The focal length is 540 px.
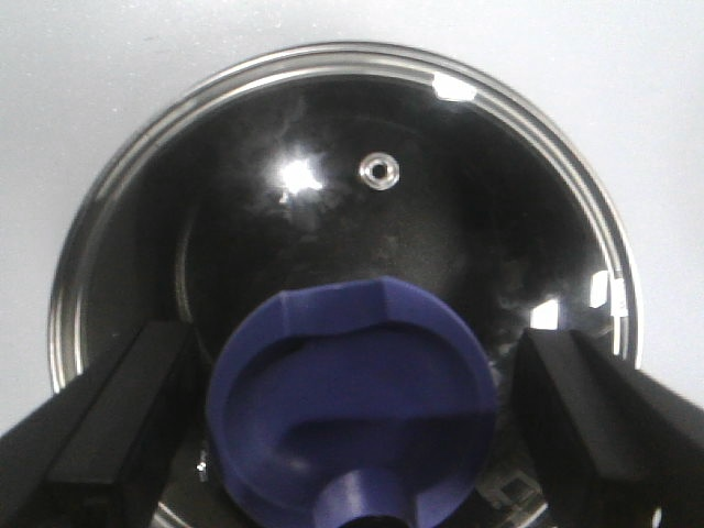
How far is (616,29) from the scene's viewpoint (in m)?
0.238

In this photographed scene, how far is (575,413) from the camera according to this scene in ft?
0.275

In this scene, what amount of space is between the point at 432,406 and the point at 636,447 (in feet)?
0.142

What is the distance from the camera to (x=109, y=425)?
0.257 feet

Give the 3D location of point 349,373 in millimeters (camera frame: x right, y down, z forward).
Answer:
(-1, 28, 112)

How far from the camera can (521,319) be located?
0.690 ft

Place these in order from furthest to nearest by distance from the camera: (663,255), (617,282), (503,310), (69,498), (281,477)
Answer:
(663,255), (503,310), (617,282), (281,477), (69,498)

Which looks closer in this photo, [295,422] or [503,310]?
[295,422]

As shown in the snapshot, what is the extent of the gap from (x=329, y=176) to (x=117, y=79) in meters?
0.100

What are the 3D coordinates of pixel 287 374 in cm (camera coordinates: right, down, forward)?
(-1.3, 2.8, 11.1)

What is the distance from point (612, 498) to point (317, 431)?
0.191ft

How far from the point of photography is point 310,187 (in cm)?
24.1

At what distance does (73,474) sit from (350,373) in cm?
5.6

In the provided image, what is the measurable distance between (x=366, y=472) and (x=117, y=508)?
52mm

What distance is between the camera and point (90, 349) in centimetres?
16.3

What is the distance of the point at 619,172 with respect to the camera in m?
0.247

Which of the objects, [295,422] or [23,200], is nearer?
[295,422]

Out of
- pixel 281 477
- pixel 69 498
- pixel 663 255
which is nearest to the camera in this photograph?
pixel 69 498

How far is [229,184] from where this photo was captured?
9.17 inches

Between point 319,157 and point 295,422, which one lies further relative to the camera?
point 319,157

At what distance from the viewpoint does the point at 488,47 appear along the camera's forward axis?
0.775ft

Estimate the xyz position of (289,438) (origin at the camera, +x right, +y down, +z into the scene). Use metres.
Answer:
(-0.013, 0.041, 0.112)

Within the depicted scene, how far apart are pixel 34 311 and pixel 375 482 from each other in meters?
0.206
